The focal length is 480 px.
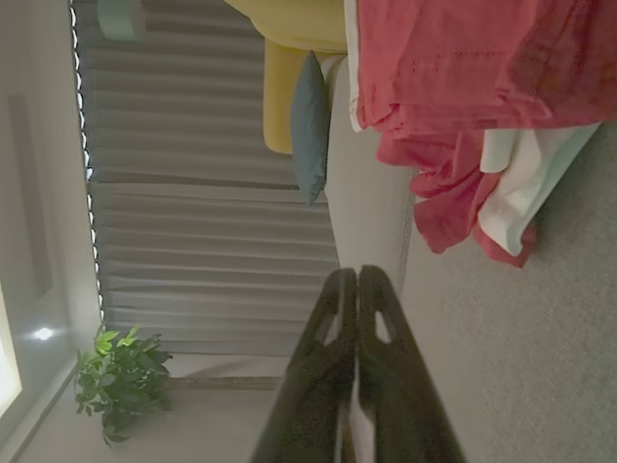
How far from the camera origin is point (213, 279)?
435.1 centimetres

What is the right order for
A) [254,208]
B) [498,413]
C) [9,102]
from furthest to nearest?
[254,208], [9,102], [498,413]

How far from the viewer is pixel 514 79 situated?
0.142m

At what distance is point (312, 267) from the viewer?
14.075 feet

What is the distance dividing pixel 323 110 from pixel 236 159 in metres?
2.315

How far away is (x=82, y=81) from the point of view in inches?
149.39

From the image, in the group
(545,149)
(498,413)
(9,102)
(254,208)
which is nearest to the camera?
(545,149)

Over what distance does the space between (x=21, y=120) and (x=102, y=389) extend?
200.3cm

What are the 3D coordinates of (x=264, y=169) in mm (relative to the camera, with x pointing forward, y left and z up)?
(4035, 357, 509)

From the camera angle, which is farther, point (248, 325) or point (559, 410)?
point (248, 325)

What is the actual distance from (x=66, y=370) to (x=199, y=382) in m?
1.178

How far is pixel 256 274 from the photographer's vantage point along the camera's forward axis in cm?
433.5

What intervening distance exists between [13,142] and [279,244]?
206.9 cm

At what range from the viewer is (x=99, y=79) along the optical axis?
379.8 centimetres

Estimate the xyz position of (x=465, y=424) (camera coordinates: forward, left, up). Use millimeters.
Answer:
(268, -91, -112)

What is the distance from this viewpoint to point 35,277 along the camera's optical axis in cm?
385.8

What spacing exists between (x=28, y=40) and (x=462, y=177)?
4214mm

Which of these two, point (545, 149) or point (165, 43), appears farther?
point (165, 43)

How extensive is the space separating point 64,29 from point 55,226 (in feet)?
5.003

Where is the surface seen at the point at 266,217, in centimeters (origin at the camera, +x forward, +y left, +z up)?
(414.5, 35.2, 11.8)

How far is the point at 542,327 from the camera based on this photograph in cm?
19.7

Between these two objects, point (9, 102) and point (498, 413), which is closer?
point (498, 413)

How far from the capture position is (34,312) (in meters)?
3.870
